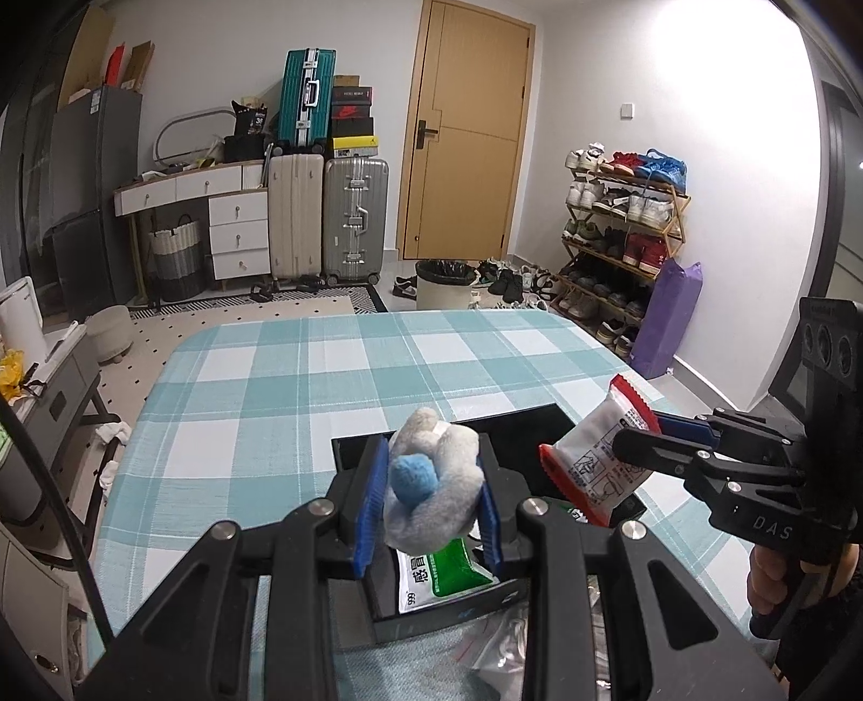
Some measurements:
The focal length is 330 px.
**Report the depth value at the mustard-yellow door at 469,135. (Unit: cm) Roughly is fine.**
199 cm

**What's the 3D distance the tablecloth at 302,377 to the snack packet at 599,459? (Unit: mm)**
321 mm

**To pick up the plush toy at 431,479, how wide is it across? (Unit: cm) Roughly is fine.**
3 cm

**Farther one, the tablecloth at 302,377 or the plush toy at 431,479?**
the tablecloth

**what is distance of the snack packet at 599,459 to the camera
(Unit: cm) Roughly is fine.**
15 cm

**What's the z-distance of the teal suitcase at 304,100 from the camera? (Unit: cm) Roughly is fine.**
123 cm

